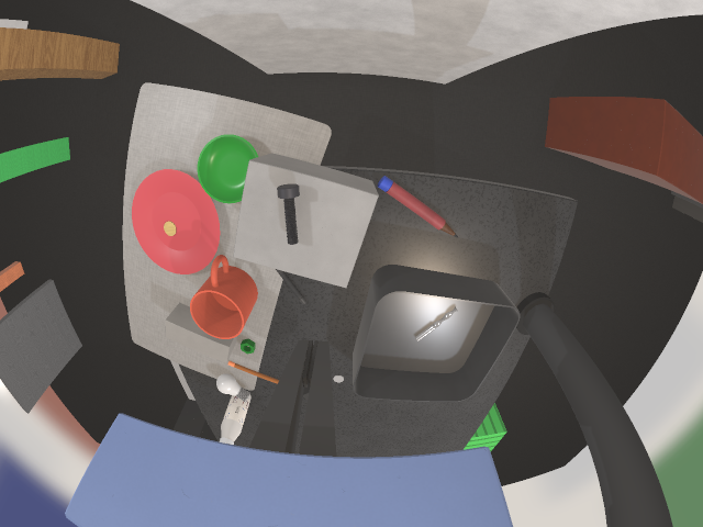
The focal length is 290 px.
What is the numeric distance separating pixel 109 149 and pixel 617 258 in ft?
11.23

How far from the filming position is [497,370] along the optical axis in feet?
1.82

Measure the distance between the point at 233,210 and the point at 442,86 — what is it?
114.9 cm

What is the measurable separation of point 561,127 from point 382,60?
92.2 centimetres

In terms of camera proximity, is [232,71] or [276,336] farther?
[232,71]

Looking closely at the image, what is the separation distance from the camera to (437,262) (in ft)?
1.43

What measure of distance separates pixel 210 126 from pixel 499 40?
2.085 ft

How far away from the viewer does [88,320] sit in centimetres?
169.9

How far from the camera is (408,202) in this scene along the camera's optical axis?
37.5 centimetres

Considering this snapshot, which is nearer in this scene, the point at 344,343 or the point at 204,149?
the point at 204,149

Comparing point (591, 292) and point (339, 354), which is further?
point (591, 292)

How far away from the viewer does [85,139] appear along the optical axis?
108.8cm

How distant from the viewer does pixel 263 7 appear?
388 millimetres

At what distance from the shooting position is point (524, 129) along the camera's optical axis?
1.14 metres

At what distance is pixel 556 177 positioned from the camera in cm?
123.7

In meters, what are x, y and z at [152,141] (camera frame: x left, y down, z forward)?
(0.309, -0.190, 0.339)

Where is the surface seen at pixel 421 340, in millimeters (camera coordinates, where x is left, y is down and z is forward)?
(-128, 142, 502)
